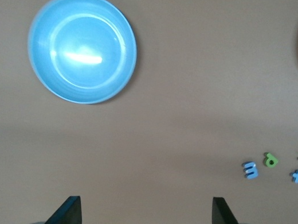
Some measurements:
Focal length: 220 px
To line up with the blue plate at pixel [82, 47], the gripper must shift left.
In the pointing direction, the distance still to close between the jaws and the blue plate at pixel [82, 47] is 290 mm.
